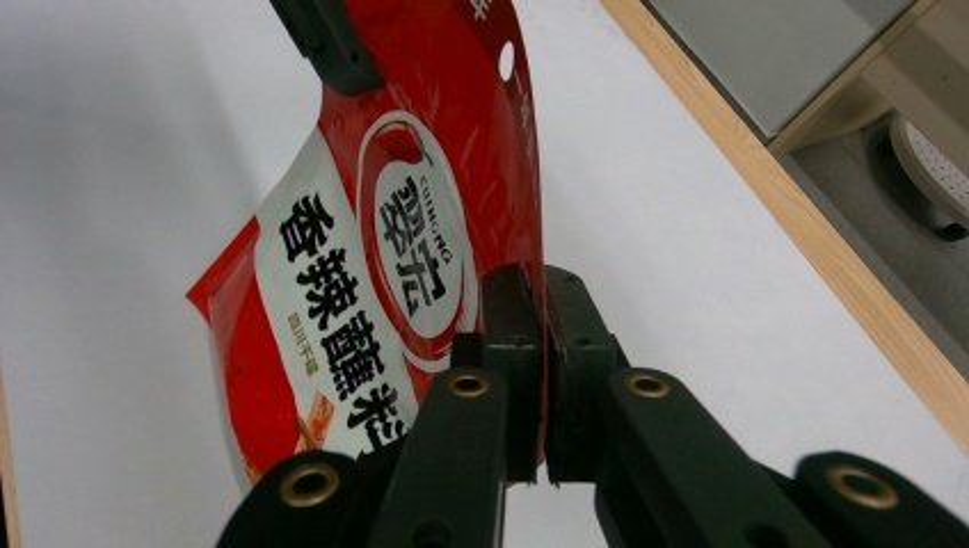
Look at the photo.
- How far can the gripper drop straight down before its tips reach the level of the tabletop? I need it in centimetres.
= 16.6
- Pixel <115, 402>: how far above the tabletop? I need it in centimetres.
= 0.0
